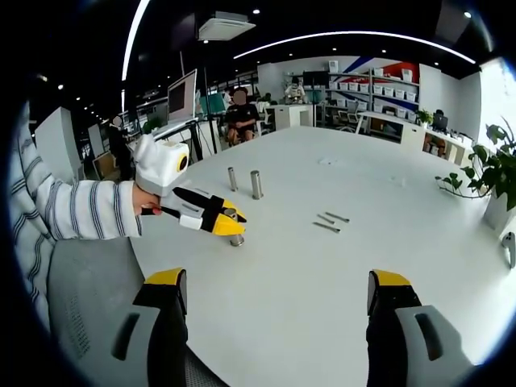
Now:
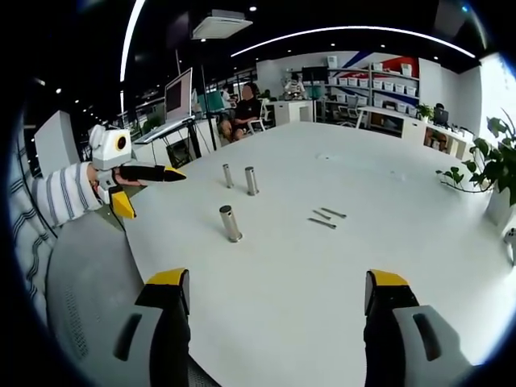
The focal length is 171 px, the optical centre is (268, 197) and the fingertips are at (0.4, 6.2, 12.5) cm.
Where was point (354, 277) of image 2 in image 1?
[357, 279]
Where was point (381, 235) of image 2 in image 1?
[383, 239]
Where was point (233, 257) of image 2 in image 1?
[236, 260]
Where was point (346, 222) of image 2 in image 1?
[349, 226]
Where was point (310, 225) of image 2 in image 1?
[315, 229]
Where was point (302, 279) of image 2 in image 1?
[307, 281]
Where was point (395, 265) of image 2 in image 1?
[397, 266]
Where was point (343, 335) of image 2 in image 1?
[347, 335]
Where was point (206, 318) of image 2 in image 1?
[207, 319]
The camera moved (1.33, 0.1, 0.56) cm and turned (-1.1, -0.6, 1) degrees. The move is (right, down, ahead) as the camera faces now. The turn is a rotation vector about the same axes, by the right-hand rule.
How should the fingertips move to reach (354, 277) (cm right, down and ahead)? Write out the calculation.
In image 1: (357, 279)
Lens distortion: too large to triangulate
Depth ~ 19.7 cm
Right of the camera ~ 11.8 cm
Down from the camera ~ 11.1 cm
From the fingertips = (right, down, depth) - fingertips = (11.8, 11.1, 19.7) - (0.4, 6.2, 12.5) = (11.4, 4.9, 7.2) cm
Between the fingers? no
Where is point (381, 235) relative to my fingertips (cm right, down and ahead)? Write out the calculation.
In image 1: (383, 239)
Lens distortion: too large to triangulate
Depth ~ 24.6 cm
Right of the camera ~ 19.6 cm
Down from the camera ~ 6.7 cm
From the fingertips = (right, down, depth) - fingertips = (19.6, 6.7, 24.6) - (0.4, 6.2, 12.5) = (19.2, 0.5, 12.1) cm
Between the fingers? no
